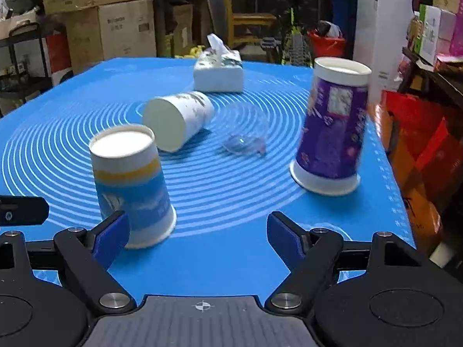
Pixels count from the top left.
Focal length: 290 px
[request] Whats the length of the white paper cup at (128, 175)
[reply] ~0.101 m.
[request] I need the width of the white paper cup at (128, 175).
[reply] ~0.054 m.
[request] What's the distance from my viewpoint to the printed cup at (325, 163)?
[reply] ~0.262 m.
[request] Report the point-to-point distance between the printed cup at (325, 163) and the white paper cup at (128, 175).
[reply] ~0.180 m.
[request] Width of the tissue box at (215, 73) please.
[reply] ~0.089 m.
